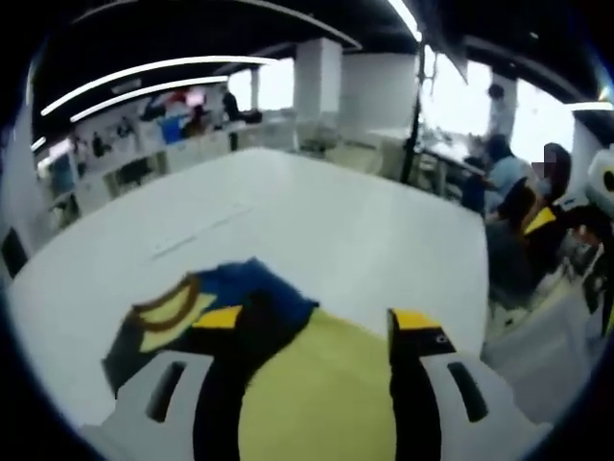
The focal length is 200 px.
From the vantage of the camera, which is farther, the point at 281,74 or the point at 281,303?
the point at 281,74

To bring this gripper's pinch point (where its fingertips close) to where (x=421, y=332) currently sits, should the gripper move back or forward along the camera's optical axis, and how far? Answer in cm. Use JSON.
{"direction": "back", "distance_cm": 4.9}

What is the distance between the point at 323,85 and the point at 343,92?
3.319 feet

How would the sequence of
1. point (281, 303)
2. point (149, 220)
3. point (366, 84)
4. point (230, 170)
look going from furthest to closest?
point (366, 84)
point (230, 170)
point (149, 220)
point (281, 303)

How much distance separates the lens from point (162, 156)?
1740 millimetres

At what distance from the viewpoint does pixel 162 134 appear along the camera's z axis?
63.61 inches

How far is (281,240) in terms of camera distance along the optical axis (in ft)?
1.320

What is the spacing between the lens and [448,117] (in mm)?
2333

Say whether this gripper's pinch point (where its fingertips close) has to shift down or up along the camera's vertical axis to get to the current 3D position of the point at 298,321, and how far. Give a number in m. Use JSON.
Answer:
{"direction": "down", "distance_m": 0.075}

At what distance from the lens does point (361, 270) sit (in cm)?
34.0

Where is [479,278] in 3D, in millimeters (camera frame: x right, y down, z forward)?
(333, 107, 304)

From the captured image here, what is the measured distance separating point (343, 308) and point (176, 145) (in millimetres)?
2270

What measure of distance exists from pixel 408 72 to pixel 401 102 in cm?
77.4

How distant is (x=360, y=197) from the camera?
57.9 centimetres

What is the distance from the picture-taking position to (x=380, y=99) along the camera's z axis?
3863 mm

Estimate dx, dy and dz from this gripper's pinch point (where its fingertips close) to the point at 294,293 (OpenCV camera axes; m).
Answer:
(-0.027, 0.047, 0.156)

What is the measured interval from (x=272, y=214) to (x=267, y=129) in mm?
2343

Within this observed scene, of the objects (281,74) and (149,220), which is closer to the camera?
(149,220)

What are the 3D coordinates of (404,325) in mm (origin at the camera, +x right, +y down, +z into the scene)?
(44, 49, 84)

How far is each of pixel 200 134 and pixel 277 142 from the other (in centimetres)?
100.1

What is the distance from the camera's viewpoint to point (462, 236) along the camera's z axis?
424 mm

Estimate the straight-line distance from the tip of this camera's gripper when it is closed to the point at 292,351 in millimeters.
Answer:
140

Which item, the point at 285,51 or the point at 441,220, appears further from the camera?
the point at 285,51

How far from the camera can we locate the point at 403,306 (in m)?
0.272

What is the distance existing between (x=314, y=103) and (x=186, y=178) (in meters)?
3.845

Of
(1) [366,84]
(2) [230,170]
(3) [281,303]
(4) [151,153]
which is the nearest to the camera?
(3) [281,303]

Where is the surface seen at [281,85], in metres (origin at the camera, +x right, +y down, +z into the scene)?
(-0.826, -3.466, 4.210)
